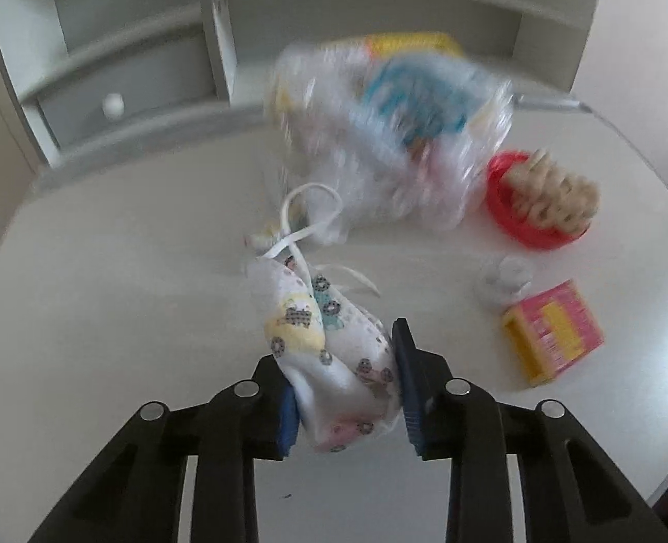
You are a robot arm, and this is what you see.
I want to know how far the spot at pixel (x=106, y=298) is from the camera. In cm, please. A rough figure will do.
The spot at pixel (x=106, y=298) sits about 16 centimetres away.
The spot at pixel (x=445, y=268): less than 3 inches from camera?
No.
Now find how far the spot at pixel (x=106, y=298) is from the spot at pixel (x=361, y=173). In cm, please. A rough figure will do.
I get 17 centimetres.
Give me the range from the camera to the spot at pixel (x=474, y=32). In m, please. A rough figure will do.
I'd say 0.38 metres.
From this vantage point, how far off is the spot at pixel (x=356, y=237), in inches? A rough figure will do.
The depth is 7 inches.
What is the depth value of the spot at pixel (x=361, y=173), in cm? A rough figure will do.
The spot at pixel (x=361, y=173) sits about 16 centimetres away.
